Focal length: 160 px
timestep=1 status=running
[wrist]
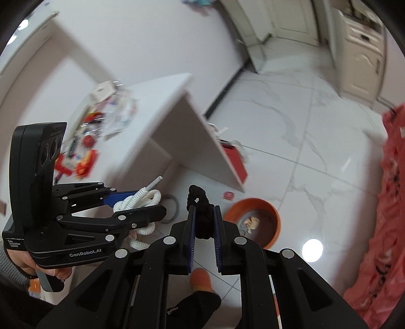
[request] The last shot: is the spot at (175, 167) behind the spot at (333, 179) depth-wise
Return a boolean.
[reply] true
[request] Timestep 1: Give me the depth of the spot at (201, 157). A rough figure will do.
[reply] 27 in
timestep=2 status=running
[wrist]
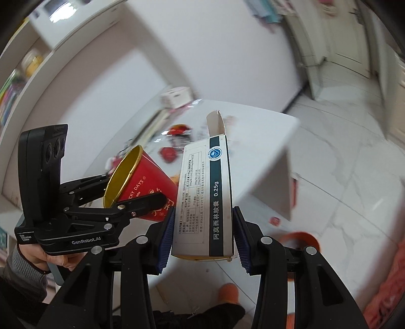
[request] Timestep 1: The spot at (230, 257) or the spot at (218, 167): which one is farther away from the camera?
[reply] the spot at (218, 167)
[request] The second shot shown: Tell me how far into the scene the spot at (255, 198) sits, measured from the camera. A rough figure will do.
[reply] 39 in
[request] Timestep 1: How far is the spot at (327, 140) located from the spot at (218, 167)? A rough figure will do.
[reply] 29 in
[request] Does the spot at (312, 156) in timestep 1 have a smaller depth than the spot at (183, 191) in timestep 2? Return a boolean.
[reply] false
